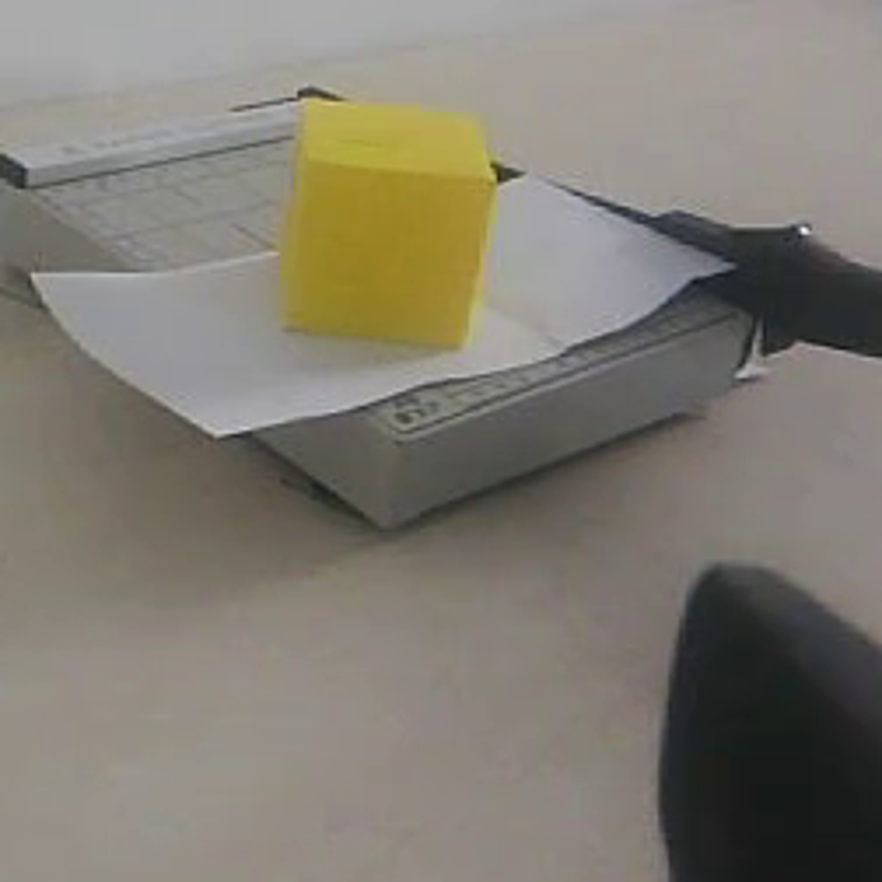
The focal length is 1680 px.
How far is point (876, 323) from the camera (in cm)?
57.7
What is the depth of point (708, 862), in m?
0.112
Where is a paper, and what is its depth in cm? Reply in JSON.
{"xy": [575, 274], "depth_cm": 61.5}
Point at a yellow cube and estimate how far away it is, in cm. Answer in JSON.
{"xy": [386, 215], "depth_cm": 53.5}
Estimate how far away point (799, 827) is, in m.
0.099
